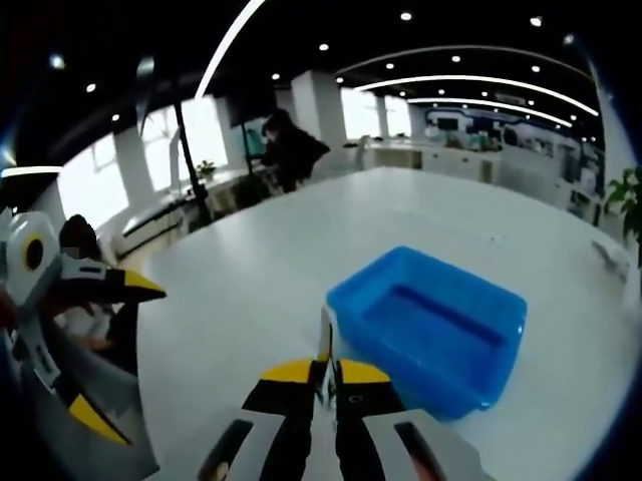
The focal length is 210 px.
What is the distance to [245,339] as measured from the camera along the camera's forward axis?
0.22m

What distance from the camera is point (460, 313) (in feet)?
0.65

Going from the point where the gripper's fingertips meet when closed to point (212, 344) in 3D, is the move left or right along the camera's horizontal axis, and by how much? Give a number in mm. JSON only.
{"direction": "left", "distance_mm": 142}

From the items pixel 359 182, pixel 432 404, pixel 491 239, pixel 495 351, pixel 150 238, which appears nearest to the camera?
pixel 432 404

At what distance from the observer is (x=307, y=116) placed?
3.28m

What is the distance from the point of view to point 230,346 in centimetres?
21.5

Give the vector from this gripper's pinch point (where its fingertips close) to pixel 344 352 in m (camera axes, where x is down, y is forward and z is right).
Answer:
(0.036, 0.071, 0.016)

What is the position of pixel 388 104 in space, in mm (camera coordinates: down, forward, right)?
(-4082, 4524, 1751)

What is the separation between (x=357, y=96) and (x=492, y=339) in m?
5.64

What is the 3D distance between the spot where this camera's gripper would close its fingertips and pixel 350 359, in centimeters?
7.7

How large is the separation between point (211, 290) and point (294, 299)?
0.15 meters

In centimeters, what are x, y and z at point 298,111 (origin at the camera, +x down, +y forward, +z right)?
(-272.3, 335.9, -49.2)

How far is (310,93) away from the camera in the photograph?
292.2 cm

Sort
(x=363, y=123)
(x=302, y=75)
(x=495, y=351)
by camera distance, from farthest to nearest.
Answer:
1. (x=363, y=123)
2. (x=302, y=75)
3. (x=495, y=351)

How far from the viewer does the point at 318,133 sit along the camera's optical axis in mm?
3336

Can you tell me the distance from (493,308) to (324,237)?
31.9 cm

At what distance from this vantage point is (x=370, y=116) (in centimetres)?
455.7

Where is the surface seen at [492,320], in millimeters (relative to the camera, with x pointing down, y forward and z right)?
(70, 167, 180)

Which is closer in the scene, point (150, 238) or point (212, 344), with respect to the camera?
point (212, 344)

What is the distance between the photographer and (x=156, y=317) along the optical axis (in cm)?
26.5

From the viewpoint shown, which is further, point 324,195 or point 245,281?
point 324,195

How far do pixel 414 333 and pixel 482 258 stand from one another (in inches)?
8.11

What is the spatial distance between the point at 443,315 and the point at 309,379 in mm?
190

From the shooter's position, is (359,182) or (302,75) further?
(302,75)

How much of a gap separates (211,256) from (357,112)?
5.30 metres

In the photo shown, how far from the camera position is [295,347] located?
209 mm

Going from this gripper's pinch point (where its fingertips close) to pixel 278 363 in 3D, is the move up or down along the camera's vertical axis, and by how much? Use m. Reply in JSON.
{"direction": "down", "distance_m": 0.049}
